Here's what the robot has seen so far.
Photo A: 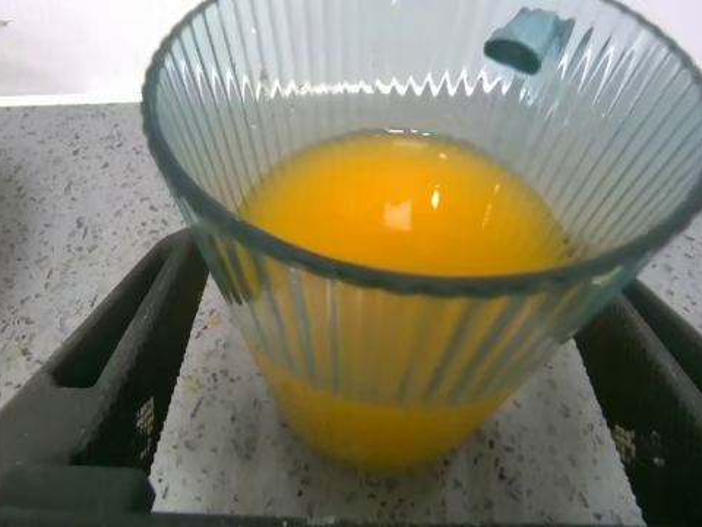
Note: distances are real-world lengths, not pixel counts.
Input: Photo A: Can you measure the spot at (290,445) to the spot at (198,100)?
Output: Close to 0.102 meters.
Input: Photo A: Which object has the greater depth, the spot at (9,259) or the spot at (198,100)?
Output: Farther: the spot at (9,259)
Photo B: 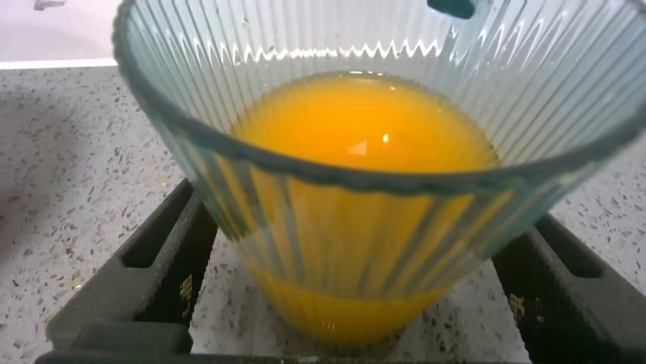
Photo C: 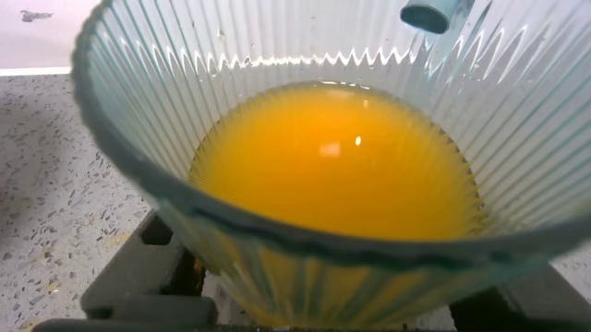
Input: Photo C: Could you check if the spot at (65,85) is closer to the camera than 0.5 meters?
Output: Yes.
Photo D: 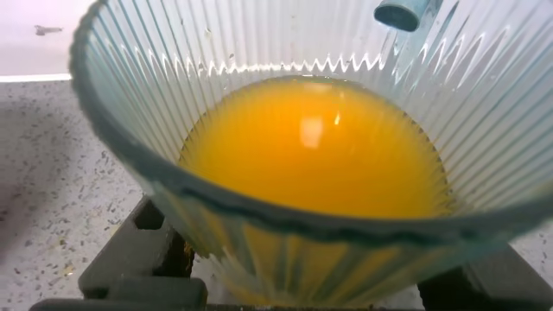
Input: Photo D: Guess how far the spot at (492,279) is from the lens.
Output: The depth is 0.065 meters.
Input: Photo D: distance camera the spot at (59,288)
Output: The depth is 0.128 meters.
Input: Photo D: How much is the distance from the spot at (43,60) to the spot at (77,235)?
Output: About 0.160 meters.
